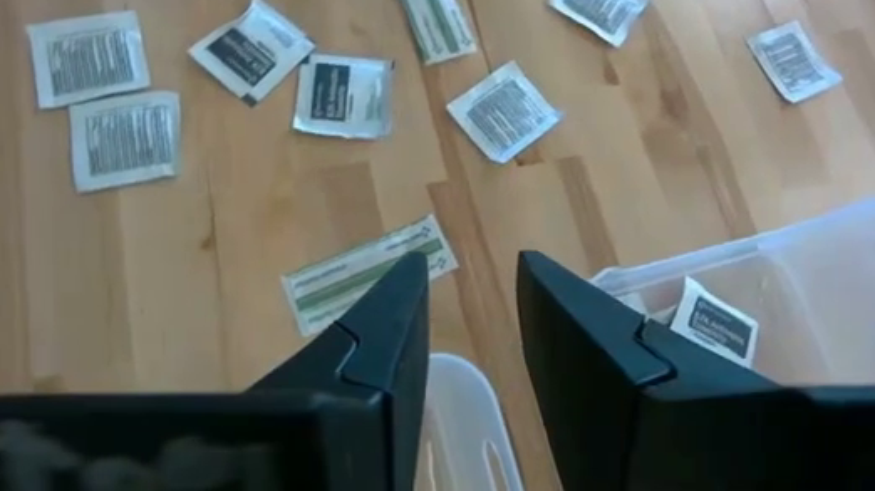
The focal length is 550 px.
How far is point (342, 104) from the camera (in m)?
0.32
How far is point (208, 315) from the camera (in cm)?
27.4
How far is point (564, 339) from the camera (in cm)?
8.1
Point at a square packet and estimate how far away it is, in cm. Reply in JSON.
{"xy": [344, 82], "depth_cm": 32.6}
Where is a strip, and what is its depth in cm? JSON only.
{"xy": [329, 284], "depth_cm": 28.8}
